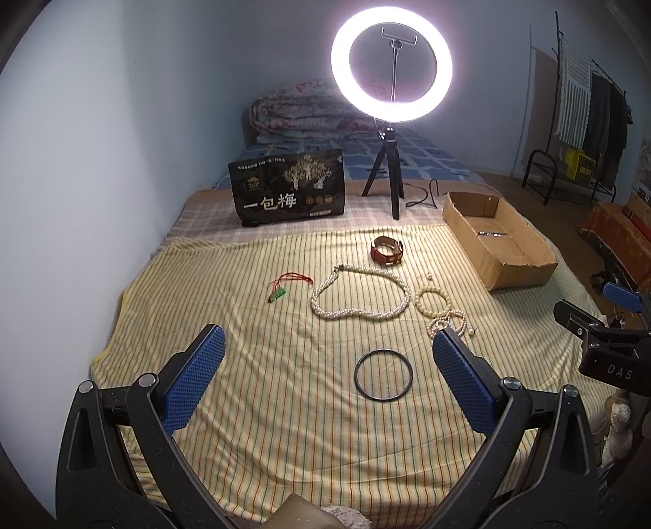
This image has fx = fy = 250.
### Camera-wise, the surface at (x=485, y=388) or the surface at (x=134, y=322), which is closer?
the surface at (x=485, y=388)

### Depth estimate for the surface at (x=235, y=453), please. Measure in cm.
19.5 cm

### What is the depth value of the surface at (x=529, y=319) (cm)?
30.8 cm

